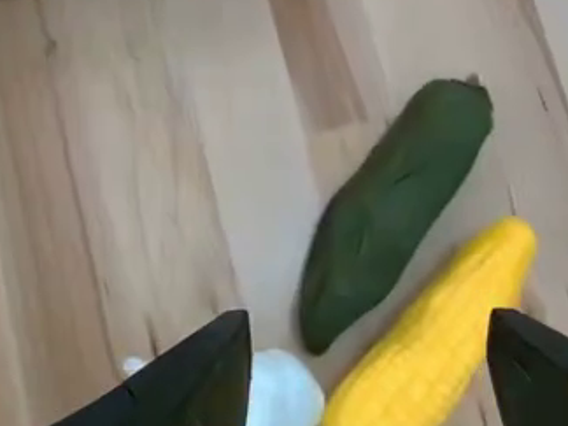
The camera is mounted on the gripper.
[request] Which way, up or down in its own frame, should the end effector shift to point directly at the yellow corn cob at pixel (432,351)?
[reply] It's down in the gripper's frame.
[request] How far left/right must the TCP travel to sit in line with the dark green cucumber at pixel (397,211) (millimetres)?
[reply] 20 millimetres to the right, more or less.
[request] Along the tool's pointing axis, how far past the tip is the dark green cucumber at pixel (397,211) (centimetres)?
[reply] The dark green cucumber at pixel (397,211): 12 centimetres.
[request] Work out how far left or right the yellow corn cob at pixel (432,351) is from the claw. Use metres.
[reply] About 0.03 metres to the right.
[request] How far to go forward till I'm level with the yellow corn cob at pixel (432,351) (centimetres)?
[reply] Roughly 9 centimetres ahead of the tips.
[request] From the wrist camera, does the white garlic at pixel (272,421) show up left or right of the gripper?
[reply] The white garlic at pixel (272,421)? left.
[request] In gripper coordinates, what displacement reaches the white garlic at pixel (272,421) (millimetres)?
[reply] It's 25 millimetres to the left, 63 millimetres down and 55 millimetres forward in the gripper's frame.
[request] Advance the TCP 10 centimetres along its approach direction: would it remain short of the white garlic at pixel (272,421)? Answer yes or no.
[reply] no
